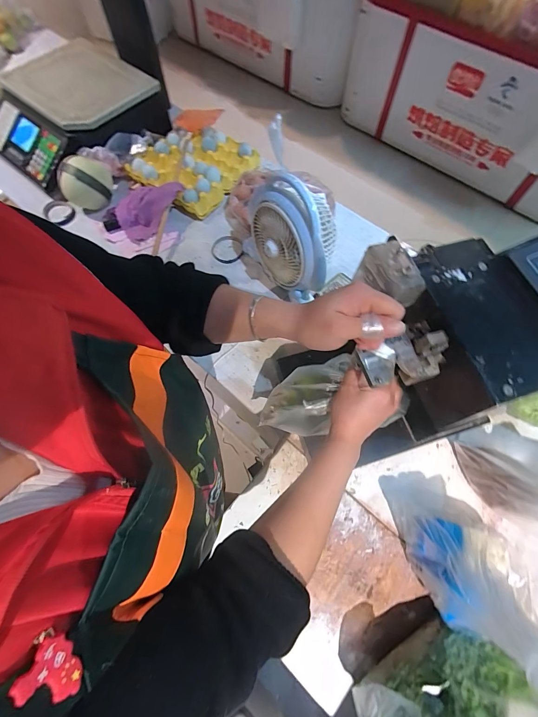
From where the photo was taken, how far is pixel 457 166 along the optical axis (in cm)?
190.6

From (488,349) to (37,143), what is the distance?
1.132 meters

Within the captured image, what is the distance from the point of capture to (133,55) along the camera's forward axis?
928mm

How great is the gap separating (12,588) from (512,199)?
96.90 inches

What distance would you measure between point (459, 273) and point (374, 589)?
0.528 m

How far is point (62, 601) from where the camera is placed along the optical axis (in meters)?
0.180

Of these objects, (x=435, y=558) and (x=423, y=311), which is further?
(x=435, y=558)

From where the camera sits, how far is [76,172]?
78.4 cm

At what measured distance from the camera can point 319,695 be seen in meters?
0.491

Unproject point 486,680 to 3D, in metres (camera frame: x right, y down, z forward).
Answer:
(0.297, 0.439, 0.439)

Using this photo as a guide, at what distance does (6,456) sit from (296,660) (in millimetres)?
557

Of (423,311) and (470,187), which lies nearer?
(423,311)

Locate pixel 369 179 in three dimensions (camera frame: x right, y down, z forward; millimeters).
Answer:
(655, -1175, 2103)

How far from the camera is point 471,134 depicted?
173.4cm

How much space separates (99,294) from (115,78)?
3.103 feet

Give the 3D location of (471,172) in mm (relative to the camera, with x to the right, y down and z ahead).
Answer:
(1179, -1084, 1872)

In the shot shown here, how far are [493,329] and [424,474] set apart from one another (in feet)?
1.334

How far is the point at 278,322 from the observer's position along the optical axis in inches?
13.35

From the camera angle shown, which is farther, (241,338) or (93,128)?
(93,128)

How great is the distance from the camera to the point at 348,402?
0.415 metres

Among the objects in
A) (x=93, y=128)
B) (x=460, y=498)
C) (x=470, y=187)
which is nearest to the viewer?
(x=460, y=498)

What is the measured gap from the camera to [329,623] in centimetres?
53.1

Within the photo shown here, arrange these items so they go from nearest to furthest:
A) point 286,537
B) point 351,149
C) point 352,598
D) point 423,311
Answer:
point 286,537, point 423,311, point 352,598, point 351,149
